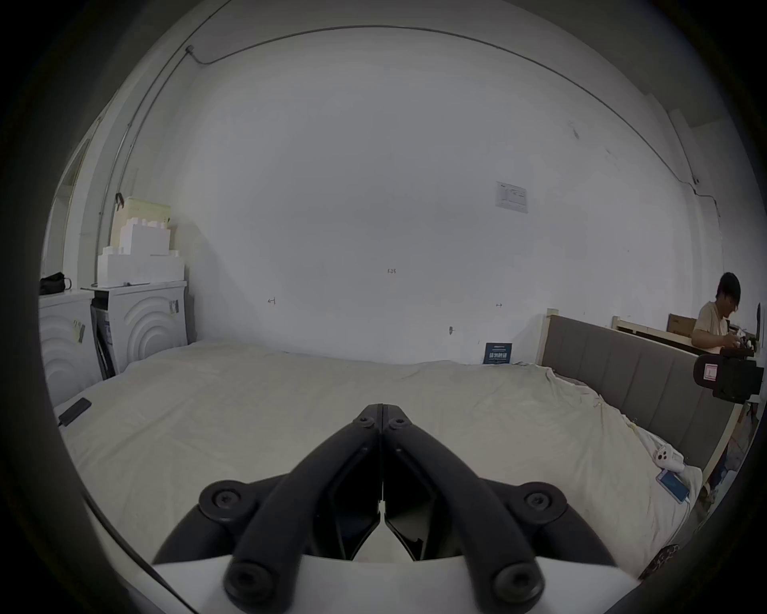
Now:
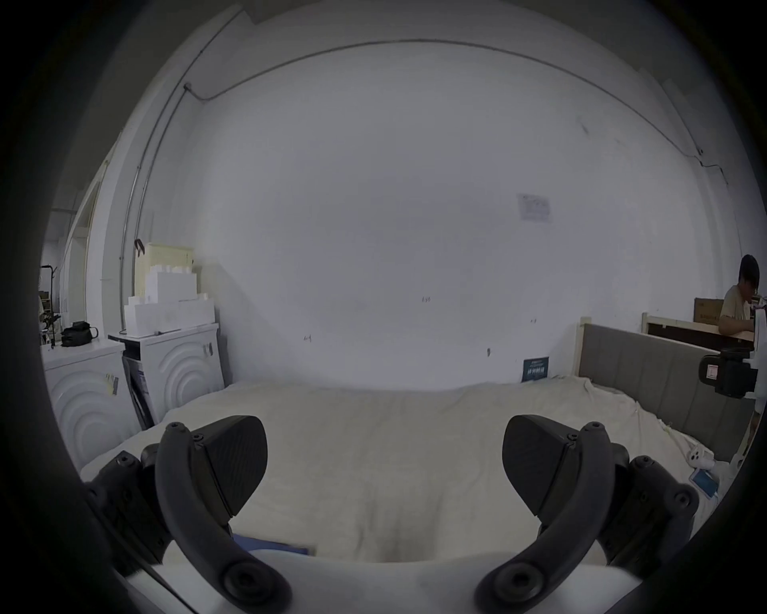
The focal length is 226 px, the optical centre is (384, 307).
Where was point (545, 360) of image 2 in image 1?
[508, 346]
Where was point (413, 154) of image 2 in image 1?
[397, 131]
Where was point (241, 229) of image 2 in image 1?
[220, 189]
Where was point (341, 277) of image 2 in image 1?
[311, 242]
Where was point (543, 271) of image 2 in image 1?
[513, 258]
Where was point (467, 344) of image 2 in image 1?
[429, 320]
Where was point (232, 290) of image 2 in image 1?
[204, 249]
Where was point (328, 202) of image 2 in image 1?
[307, 168]
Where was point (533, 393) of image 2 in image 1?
[494, 376]
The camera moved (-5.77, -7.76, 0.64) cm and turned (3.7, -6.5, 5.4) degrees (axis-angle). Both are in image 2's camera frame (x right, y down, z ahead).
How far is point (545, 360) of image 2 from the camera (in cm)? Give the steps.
Match in image 1: (508, 346)
Lens distortion: too large to triangulate
Depth by eye ≈ 107.3 cm
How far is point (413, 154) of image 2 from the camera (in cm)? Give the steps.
Match in image 1: (397, 131)
Lens distortion: too large to triangulate
Depth by eye ≈ 107.3 cm
